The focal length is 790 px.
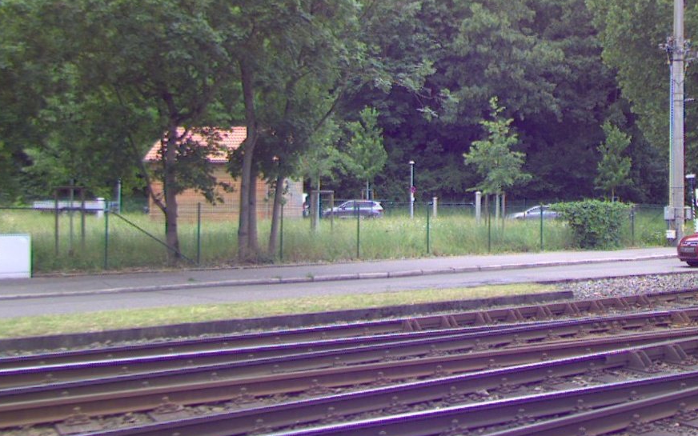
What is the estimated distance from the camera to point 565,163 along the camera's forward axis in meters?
59.9

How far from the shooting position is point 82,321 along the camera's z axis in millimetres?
9577

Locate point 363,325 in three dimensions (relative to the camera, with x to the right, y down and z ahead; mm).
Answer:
(200, 1279, 9948)

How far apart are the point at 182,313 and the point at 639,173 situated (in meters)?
58.8

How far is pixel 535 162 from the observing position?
61.0 m

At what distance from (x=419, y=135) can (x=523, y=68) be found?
9568mm

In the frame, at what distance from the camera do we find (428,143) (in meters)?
62.2

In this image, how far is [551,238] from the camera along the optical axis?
27.7 metres

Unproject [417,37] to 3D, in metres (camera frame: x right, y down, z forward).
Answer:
(5.01, -12.53, 56.29)

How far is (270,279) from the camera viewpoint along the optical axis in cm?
1732

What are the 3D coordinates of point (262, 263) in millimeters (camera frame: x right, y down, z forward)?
(-2165, 1117, 21061)

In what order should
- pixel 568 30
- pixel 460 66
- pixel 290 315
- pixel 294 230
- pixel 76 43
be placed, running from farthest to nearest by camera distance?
1. pixel 568 30
2. pixel 460 66
3. pixel 294 230
4. pixel 76 43
5. pixel 290 315

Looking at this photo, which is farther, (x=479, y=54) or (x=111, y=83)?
(x=479, y=54)

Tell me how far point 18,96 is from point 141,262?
4938 millimetres

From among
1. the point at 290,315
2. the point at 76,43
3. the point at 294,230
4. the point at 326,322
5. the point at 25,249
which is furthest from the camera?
the point at 294,230

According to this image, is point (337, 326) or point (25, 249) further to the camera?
point (25, 249)

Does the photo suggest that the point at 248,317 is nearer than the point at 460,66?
Yes

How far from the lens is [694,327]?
8.93 metres

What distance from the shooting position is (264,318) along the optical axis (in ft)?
33.7

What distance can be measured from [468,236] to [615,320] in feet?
54.1

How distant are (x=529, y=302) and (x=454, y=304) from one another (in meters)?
1.15

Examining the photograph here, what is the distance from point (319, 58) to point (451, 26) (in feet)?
135

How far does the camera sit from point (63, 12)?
17.3 m
